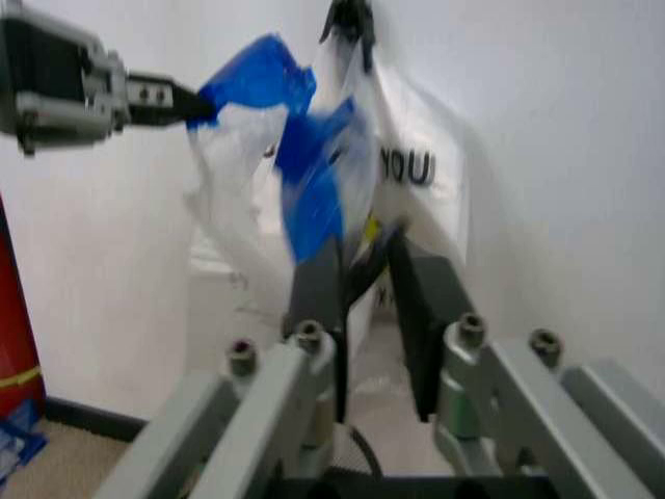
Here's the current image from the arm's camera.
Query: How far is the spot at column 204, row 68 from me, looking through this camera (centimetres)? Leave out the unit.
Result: 51.2
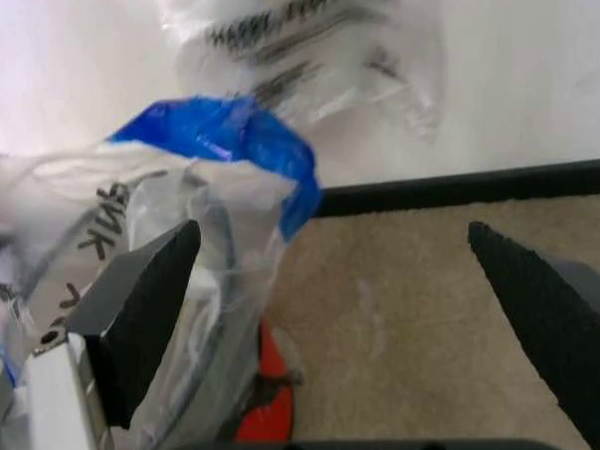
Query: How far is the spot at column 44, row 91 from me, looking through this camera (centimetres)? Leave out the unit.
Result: 49.8
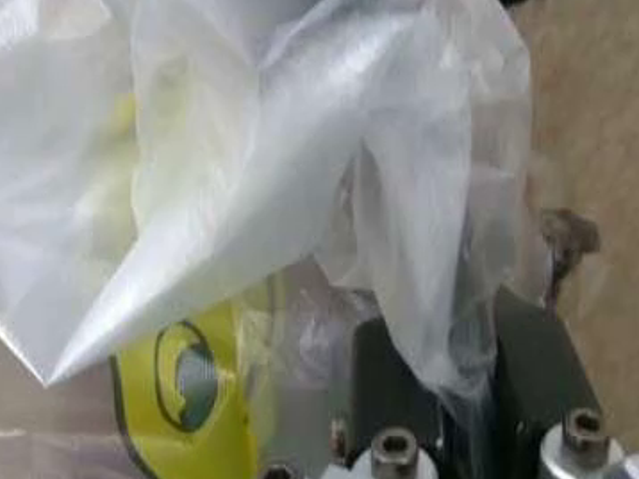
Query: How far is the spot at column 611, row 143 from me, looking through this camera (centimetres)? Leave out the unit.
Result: 40.1
